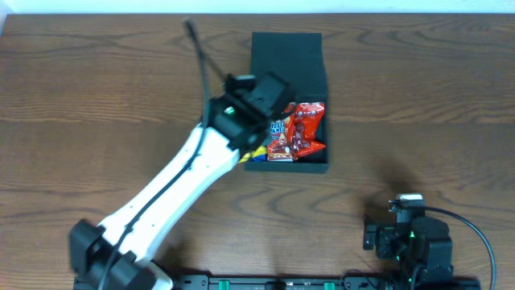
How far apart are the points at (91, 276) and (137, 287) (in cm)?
6.6
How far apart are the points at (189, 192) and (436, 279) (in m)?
0.42
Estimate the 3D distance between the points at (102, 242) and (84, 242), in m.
0.07
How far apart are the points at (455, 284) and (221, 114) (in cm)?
46.6
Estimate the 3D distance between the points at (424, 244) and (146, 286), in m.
0.42
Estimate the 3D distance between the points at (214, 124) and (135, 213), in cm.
14.3
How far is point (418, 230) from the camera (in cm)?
58.7
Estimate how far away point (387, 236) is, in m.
0.70
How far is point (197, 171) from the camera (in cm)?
44.5
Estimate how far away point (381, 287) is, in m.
0.71
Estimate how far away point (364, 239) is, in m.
0.73
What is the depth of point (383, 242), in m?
0.71
